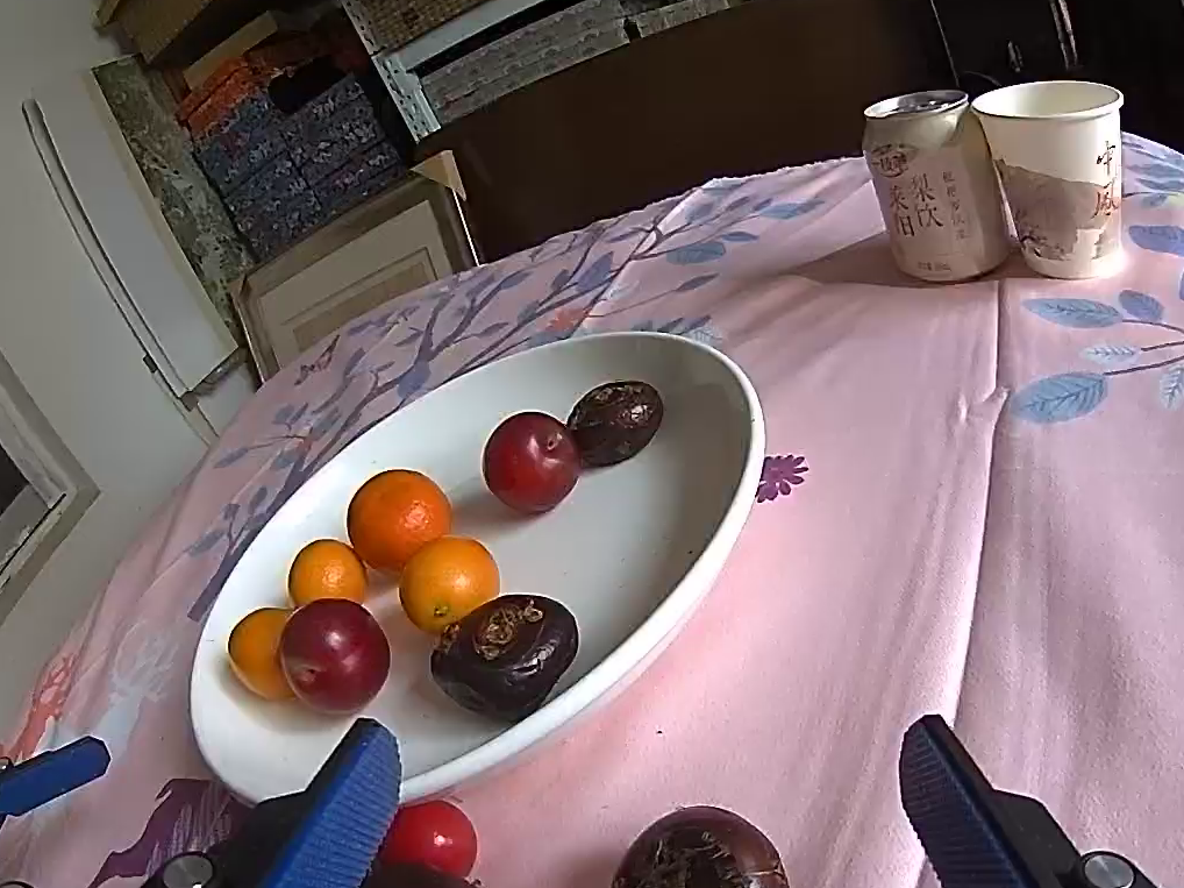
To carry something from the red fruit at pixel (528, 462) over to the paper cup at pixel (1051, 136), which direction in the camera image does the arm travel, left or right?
right
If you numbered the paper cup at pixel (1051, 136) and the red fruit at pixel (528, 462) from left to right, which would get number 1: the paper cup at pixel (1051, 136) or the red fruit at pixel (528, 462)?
the red fruit
